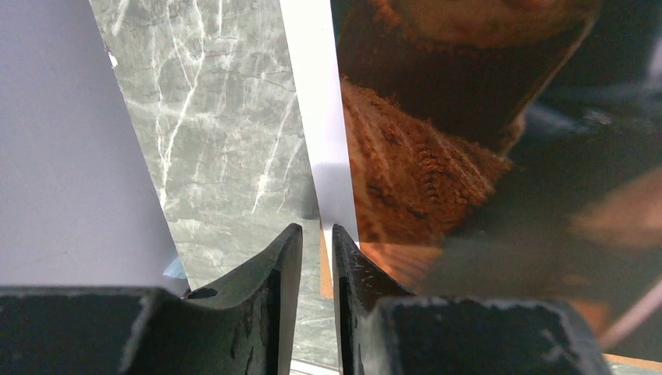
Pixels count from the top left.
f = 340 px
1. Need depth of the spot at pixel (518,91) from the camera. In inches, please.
4.0 inches.
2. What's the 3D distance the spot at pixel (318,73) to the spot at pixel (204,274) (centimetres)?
15.0 centimetres.
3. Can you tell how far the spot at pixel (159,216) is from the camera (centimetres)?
20.6 centimetres.
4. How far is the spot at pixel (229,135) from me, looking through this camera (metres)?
0.144 metres.
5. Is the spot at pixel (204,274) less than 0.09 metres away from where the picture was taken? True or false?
False.
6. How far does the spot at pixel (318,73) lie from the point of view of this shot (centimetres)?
11.8 centimetres.
